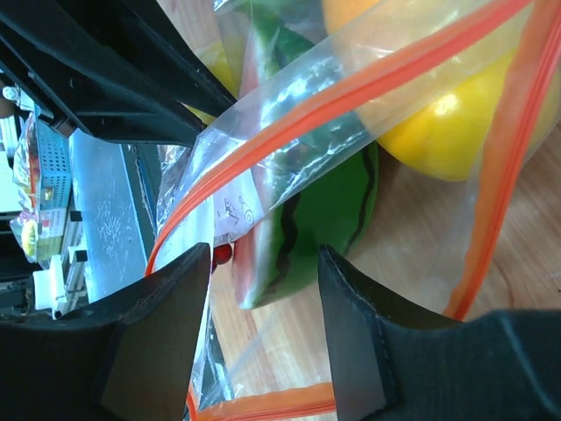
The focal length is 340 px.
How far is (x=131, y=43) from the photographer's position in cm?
17.0

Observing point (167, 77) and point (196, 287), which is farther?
point (167, 77)

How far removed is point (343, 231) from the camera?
0.156m

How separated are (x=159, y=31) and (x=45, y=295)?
45.33 inches

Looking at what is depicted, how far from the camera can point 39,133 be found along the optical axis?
110.2 cm

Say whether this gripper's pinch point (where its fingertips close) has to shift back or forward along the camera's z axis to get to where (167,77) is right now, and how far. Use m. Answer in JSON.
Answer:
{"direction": "forward", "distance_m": 0.033}

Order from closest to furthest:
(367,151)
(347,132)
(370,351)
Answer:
(370,351) < (347,132) < (367,151)

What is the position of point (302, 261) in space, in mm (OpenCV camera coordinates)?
(11, 24, 152)

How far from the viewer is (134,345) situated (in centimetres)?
7.2

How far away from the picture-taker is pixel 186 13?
356 mm

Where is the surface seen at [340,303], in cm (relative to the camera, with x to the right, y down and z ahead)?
(1.8, 2.8, 9.9)

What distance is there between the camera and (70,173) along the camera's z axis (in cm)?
109.0

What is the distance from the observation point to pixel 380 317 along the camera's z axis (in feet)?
0.235

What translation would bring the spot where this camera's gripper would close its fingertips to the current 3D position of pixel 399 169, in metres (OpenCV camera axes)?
(0.067, -0.039, 0.021)

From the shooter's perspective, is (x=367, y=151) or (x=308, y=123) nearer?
(x=308, y=123)

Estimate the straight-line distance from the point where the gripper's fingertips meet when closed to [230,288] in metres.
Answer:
0.163

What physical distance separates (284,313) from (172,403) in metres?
0.151

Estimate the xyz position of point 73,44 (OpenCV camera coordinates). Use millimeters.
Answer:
(-87, -70, 144)

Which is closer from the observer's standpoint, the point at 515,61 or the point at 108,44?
the point at 515,61

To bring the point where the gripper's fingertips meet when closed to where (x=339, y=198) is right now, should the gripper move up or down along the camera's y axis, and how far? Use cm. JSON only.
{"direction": "up", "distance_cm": 2.4}

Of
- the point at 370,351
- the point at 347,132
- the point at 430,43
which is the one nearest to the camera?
the point at 370,351

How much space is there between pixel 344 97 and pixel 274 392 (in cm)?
22.8

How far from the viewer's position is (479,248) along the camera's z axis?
13.7 cm

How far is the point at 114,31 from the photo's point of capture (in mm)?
165

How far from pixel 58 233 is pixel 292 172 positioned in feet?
5.003

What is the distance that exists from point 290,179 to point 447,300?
0.311 feet

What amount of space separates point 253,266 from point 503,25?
11.7 cm
